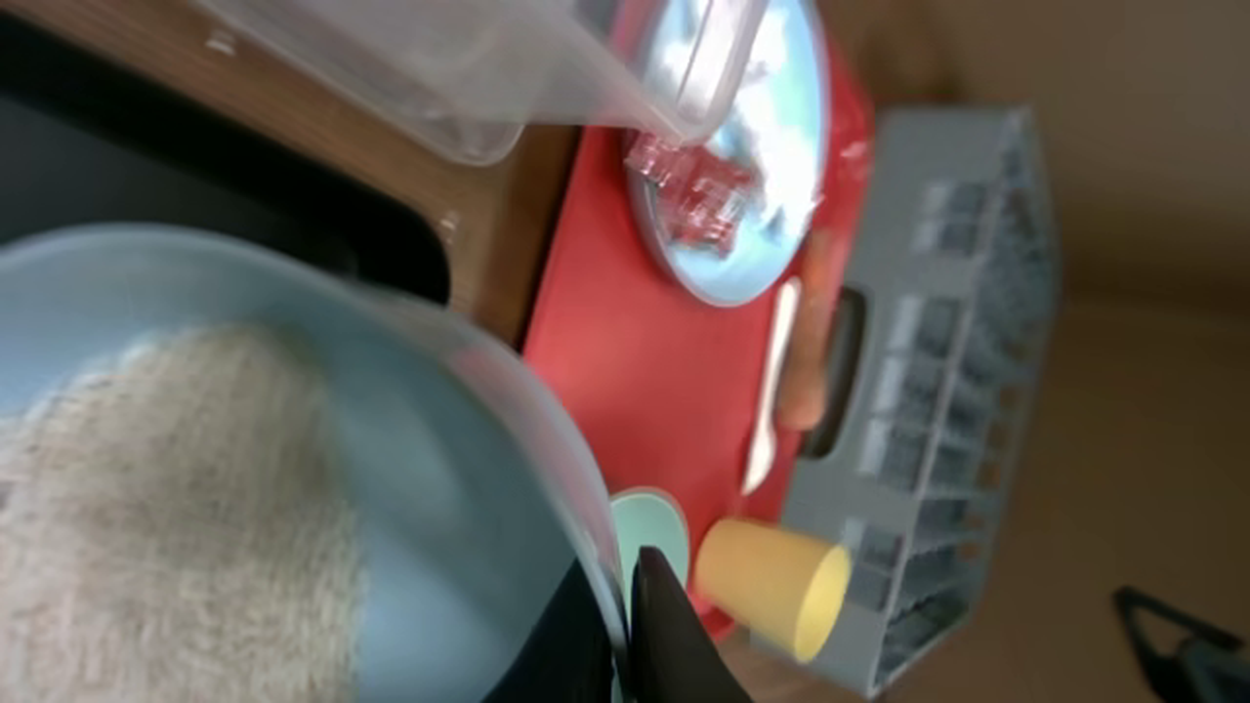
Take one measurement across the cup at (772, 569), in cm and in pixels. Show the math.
Actual size ~ 6.5 cm
Edges: (754, 630), (785, 529)
Apparent size = sqrt((785 - 754)**2 + (630 - 529)**2) = 106 px
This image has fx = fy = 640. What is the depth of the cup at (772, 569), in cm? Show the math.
Depth = focal length * actual size / apparent size = 640 * 6.5 / 106 = 39.2 cm
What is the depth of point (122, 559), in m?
0.10
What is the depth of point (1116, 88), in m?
0.57
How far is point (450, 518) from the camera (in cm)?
11.6
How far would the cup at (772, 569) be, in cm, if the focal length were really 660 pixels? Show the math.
Depth = focal length * actual size / apparent size = 660 * 6.5 / 106 = 40.5 cm
